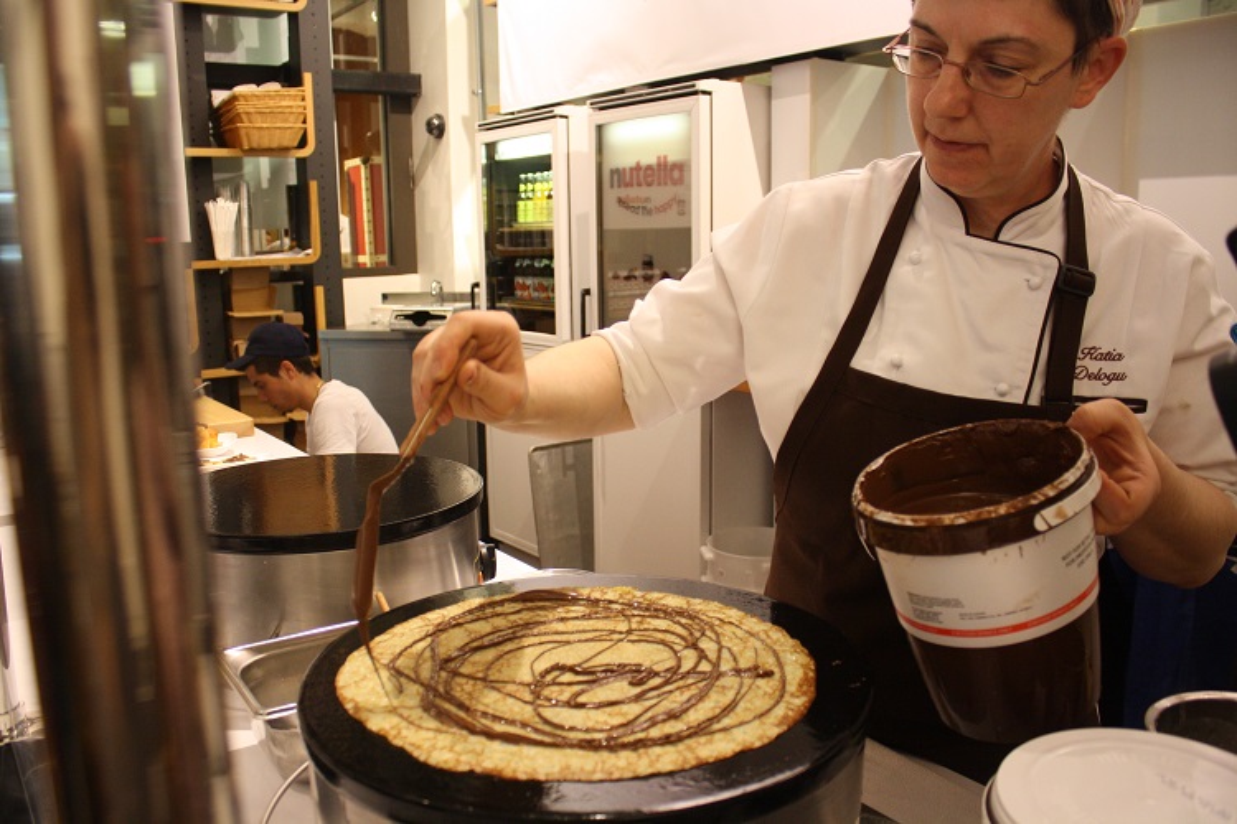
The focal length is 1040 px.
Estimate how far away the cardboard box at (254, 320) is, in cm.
565.2
